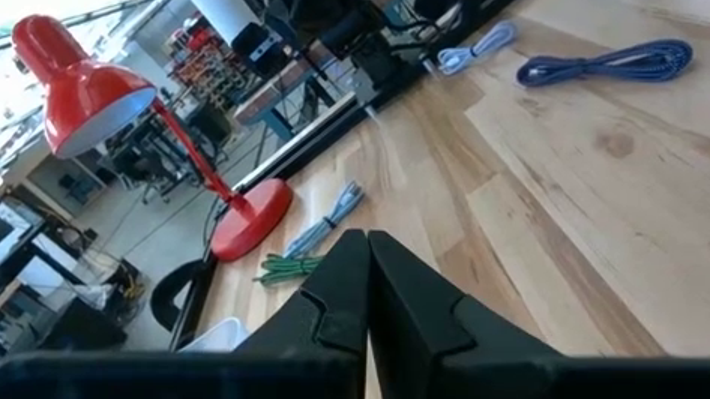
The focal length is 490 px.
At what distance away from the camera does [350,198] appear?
562 millimetres

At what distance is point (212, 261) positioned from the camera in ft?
2.370

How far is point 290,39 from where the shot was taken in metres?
0.555

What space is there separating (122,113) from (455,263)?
366mm

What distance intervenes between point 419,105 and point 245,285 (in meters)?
0.327

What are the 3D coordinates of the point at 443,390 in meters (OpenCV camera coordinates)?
(0.011, 0.023, 0.061)

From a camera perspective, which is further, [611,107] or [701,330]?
[611,107]

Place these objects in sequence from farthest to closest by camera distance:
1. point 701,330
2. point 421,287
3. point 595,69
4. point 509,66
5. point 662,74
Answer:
point 509,66, point 595,69, point 662,74, point 701,330, point 421,287

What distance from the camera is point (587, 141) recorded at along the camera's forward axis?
0.377 metres

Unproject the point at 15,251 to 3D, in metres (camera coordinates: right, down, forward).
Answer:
(-2.684, 0.412, 3.696)

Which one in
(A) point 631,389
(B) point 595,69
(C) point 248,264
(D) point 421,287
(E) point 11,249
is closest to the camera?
(A) point 631,389

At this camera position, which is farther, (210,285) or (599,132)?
(210,285)

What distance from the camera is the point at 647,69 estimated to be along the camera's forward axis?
0.376m

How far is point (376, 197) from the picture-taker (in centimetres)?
54.5

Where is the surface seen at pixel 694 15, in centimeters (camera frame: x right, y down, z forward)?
(27.5, -14.9, 40.0)

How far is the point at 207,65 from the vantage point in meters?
5.402

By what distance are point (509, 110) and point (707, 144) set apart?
0.203 metres

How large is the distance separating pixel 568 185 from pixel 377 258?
1.003ft

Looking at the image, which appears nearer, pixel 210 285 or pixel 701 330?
pixel 701 330

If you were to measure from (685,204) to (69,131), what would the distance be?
496 millimetres

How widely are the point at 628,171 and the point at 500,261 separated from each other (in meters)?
0.102

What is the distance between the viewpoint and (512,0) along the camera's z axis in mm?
709

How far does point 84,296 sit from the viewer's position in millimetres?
3863
